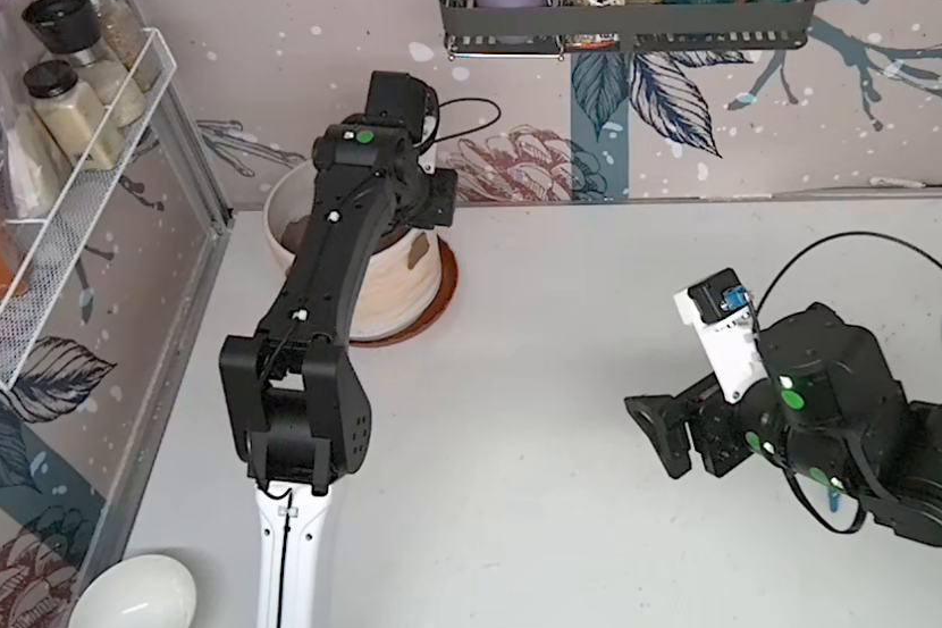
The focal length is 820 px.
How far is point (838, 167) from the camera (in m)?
1.266
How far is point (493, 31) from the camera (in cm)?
90.8
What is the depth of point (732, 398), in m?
0.614
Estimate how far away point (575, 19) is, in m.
0.883
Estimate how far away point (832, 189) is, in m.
1.285
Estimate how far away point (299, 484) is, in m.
0.645
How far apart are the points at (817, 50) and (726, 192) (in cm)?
25.2
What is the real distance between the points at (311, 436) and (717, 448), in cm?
30.9
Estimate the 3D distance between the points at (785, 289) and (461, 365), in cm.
61.7
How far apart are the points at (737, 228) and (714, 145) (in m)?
0.130
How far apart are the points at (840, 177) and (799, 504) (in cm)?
77.2
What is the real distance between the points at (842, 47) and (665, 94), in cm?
24.6
